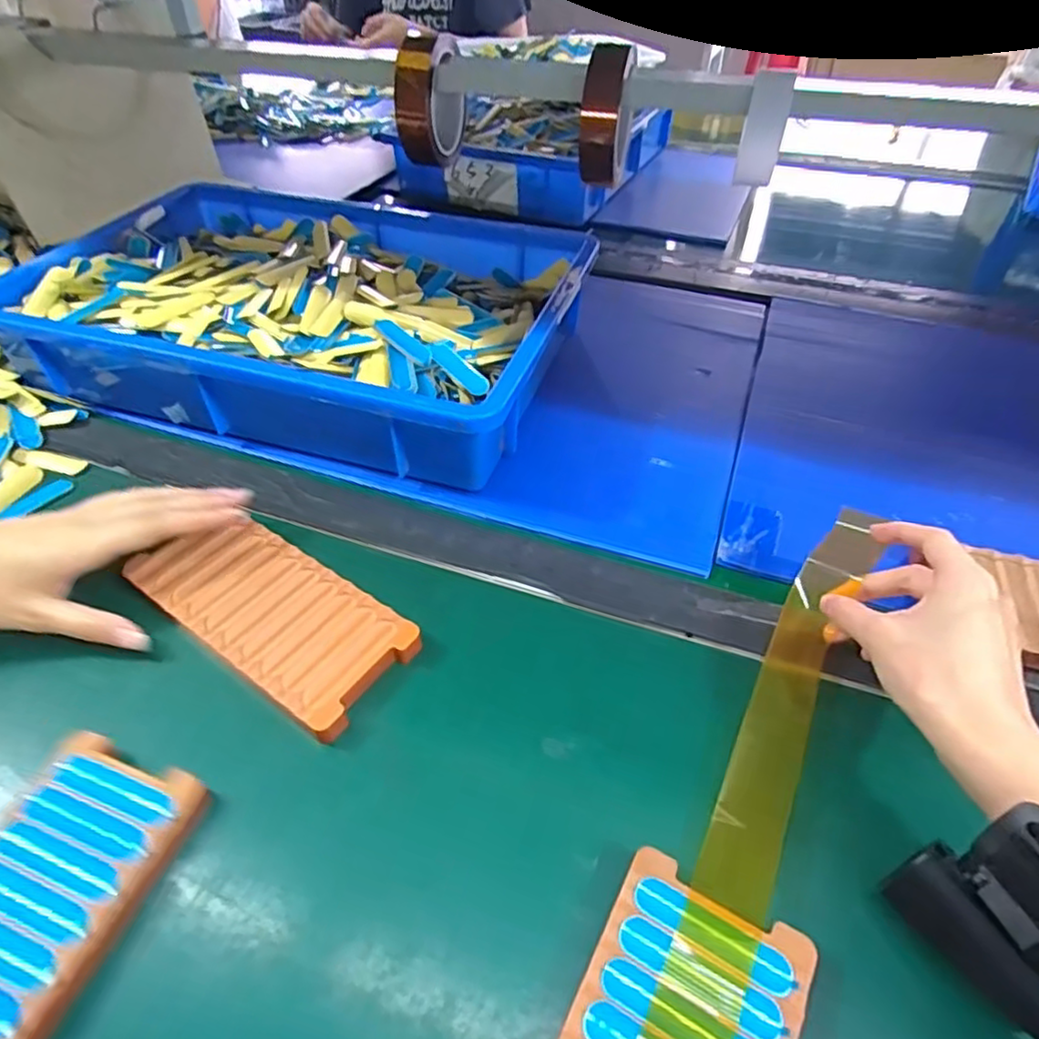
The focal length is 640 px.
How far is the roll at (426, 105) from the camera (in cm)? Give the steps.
Endpoints: (432, 33), (432, 166)
True span ~ 12.1 cm
Span in pixels = 166 - 33 = 133 px
Depth = focal length * true span / span in pixels = 640 * 12.1 / 133 = 58.2 cm
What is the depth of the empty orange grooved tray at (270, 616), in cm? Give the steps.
Endpoints: (136, 555), (346, 728)
True span ~ 15.5 cm
Span in pixels = sqrt((346 - 136)**2 + (728 - 555)**2) = 272 px
Depth = focal length * true span / span in pixels = 640 * 15.5 / 272 = 36.5 cm
